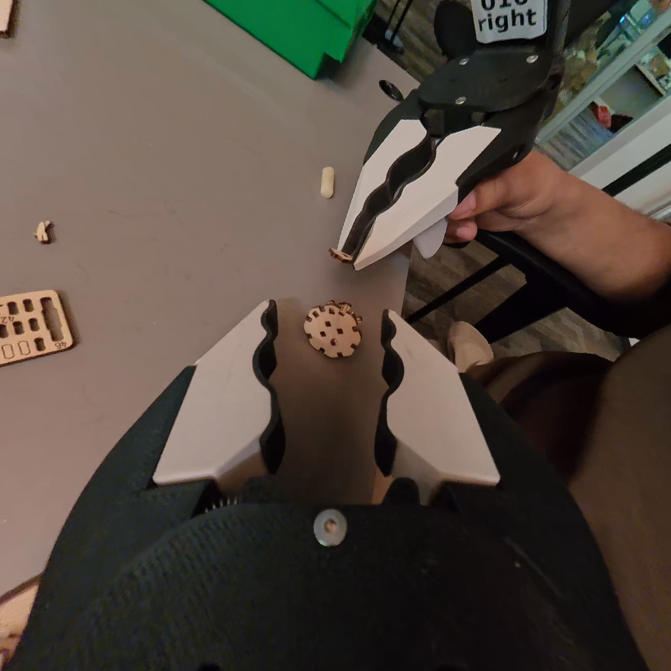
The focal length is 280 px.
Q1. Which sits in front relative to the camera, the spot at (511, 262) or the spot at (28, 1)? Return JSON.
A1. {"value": "spot at (28, 1)"}

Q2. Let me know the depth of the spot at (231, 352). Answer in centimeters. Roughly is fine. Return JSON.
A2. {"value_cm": 10}

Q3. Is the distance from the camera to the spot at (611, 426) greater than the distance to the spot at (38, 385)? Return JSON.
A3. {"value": true}

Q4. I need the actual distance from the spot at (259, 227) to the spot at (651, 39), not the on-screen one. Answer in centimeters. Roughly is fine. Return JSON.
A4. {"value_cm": 395}

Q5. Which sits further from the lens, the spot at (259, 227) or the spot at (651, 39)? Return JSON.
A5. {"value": "spot at (651, 39)"}

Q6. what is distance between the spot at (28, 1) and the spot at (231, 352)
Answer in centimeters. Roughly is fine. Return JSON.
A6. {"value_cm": 27}

